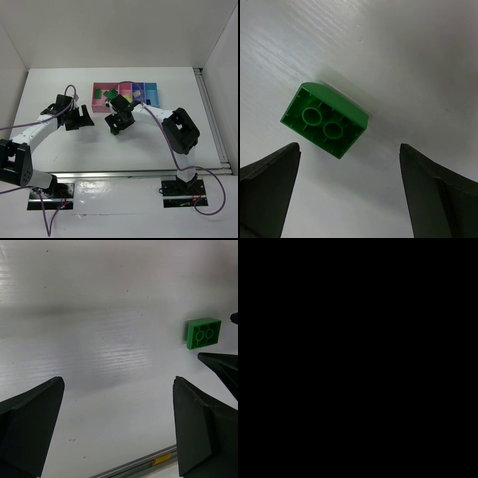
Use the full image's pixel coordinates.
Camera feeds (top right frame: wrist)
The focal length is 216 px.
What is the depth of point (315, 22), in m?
0.128
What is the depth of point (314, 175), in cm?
18.6
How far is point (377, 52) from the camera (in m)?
0.132
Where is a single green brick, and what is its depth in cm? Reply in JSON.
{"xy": [324, 119], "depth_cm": 13.4}
